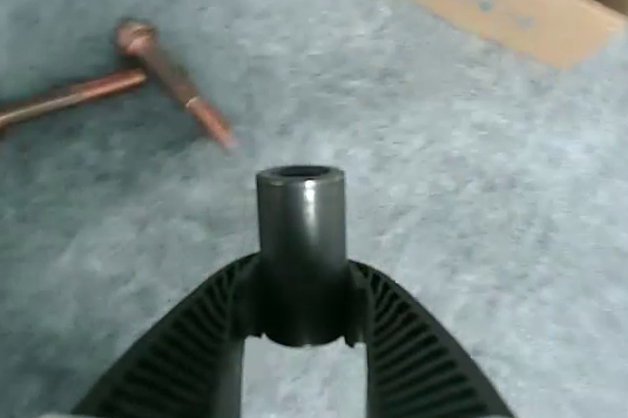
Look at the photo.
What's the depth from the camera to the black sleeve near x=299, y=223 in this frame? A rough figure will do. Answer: about 10 cm
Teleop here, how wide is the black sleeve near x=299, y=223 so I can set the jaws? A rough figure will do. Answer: about 2 cm
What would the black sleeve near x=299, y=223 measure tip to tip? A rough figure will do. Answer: about 4 cm
